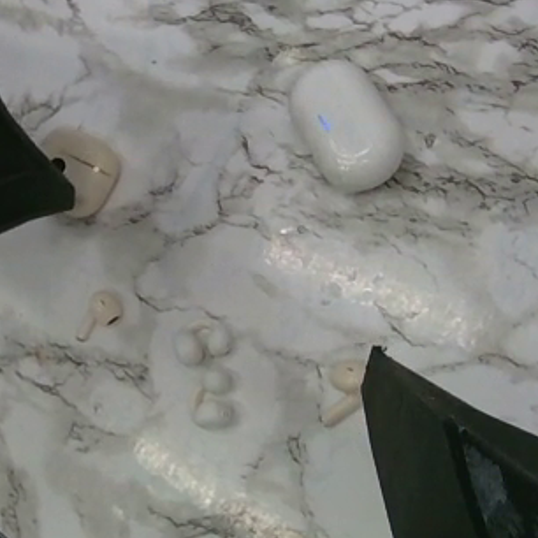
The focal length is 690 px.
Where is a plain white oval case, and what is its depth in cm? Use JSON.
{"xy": [348, 127], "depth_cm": 30.6}
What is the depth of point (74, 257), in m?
0.389
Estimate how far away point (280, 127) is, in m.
0.349
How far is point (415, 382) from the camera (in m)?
0.123
